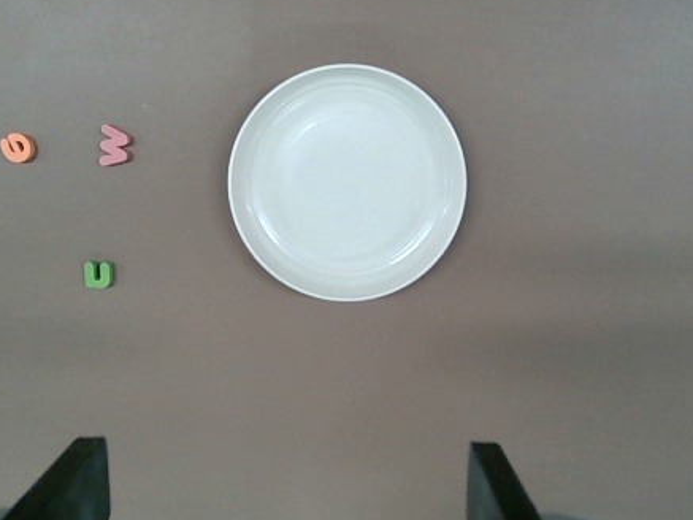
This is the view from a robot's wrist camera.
Q1. I'd like the distance from the camera to the surface at (384, 214). Roughly is fine. Reply in plain English.
A1. The scene depth at the surface at (384, 214) is 532 mm.

Q2. Is it more than 1000 mm from the camera to the surface at (30, 330)?
A2. no

Q3. Distance of the surface at (684, 122) from the lens? Roughly is fine. Reply in plain English.
A3. The surface at (684, 122) lies at roughly 516 mm from the camera.

Q4. Does the gap between the lens and the surface at (382, 75) exceed 200 mm?
A4. yes

